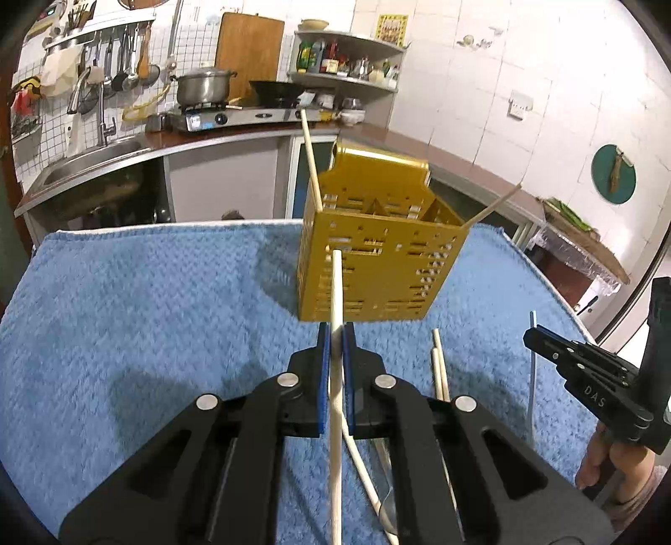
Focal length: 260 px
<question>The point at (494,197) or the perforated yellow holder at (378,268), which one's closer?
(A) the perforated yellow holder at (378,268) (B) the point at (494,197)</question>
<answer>(A) the perforated yellow holder at (378,268)</answer>
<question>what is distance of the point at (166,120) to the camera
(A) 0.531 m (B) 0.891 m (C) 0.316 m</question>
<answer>(B) 0.891 m</answer>
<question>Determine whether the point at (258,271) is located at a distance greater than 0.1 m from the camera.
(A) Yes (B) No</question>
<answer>(A) Yes</answer>
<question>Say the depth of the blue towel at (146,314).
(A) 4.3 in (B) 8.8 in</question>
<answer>(B) 8.8 in</answer>
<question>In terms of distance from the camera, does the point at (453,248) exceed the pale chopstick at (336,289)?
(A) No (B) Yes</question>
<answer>(B) Yes</answer>
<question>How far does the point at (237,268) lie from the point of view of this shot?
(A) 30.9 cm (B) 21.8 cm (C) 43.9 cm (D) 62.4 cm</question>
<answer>(A) 30.9 cm</answer>
